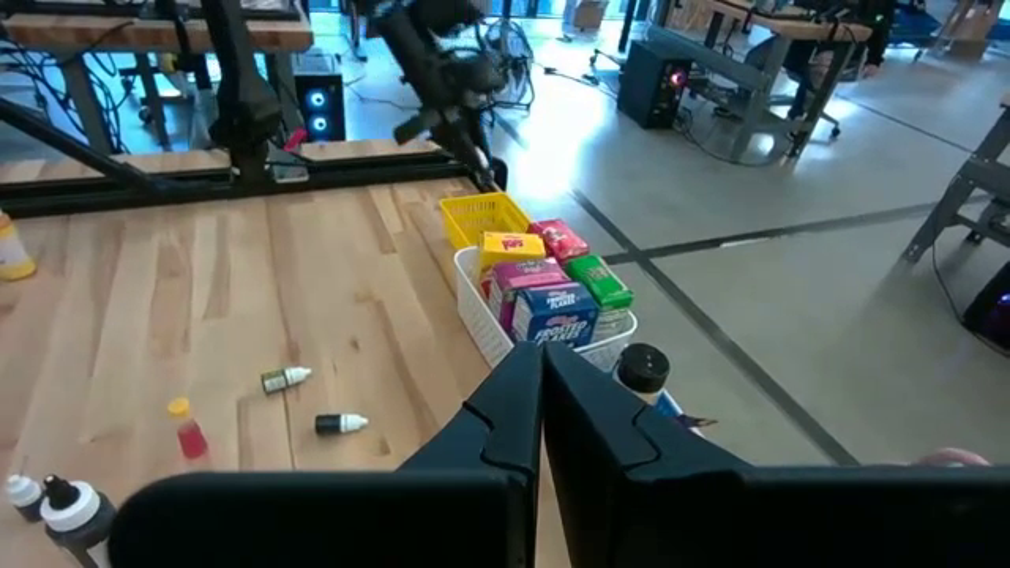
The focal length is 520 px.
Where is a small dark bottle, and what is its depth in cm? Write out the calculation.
Position in the image: (643, 365)
Edge pixels: (622, 353), (663, 384)
Size in pixels = sqrt((663 - 622)^2 + (384 - 353)^2) = 51 px
Actual size ≈ 4.5 cm
Distance = focal length * actual size / size in pixels = 520 * 4.5 / 51 = 45.9 cm
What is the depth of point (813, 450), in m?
1.58
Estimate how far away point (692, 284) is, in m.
2.19
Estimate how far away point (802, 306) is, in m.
2.15
